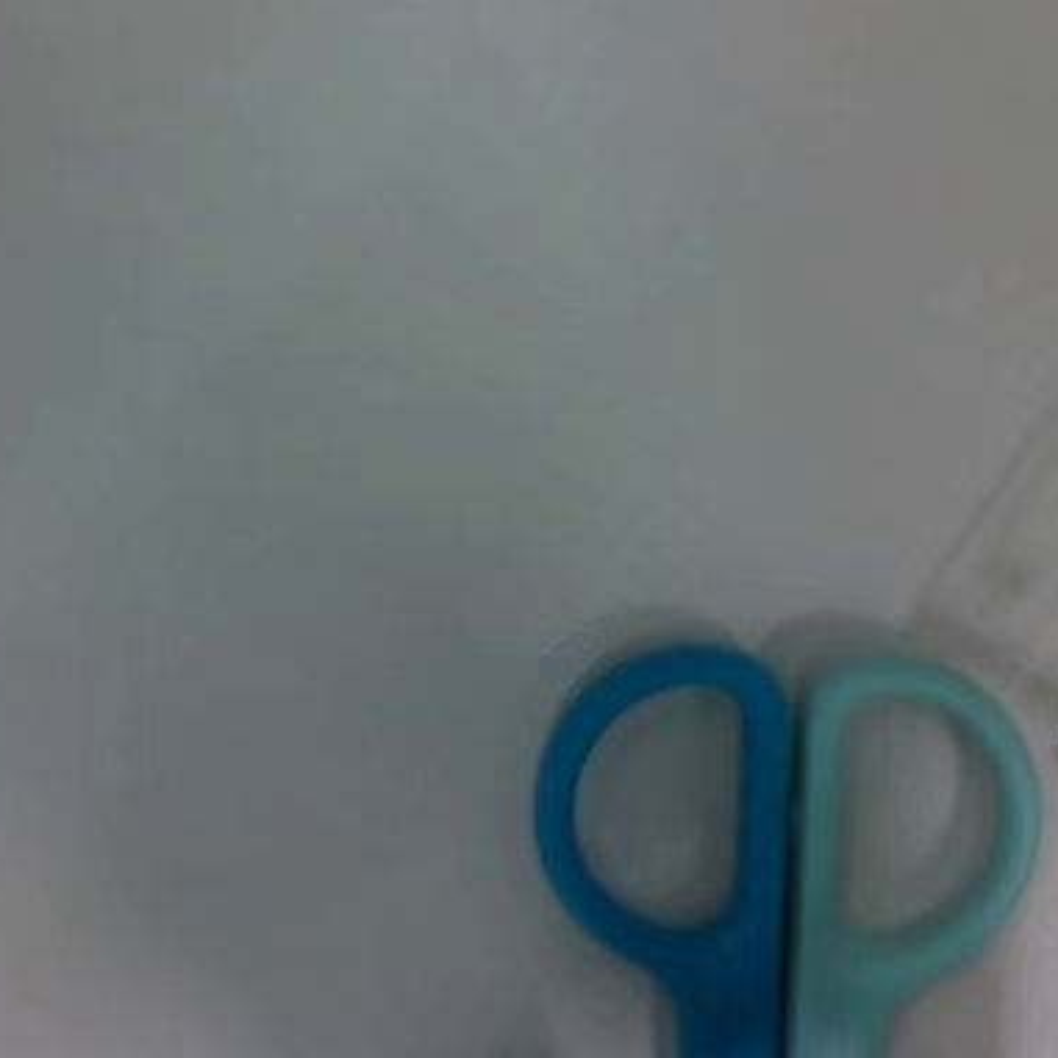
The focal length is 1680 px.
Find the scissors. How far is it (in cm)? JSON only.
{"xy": [759, 989], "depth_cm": 17.8}
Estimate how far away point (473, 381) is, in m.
0.182
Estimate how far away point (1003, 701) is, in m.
0.183
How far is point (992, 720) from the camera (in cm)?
18.0
